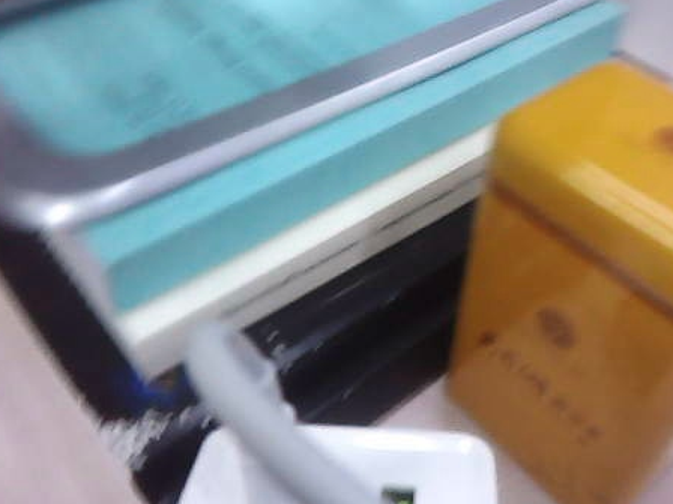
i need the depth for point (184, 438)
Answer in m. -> The depth is 0.215 m.
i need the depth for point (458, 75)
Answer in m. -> The depth is 0.265 m.
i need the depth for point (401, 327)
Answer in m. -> The depth is 0.260 m.
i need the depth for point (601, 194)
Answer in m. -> The depth is 0.161 m.
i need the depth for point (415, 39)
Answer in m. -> The depth is 0.269 m.
